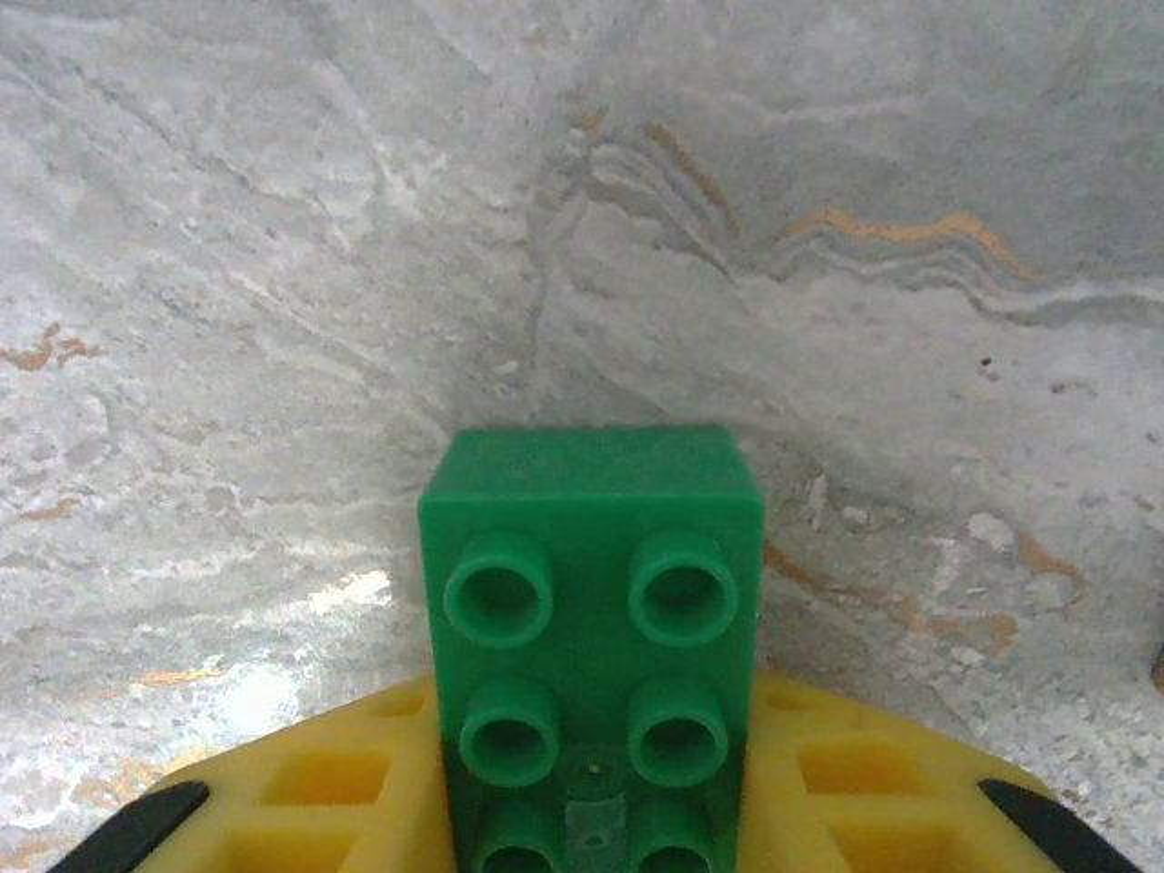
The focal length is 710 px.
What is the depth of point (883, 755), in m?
0.071
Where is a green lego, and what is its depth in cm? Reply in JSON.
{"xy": [595, 553], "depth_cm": 6.8}
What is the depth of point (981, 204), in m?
0.071
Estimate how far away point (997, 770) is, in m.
0.065
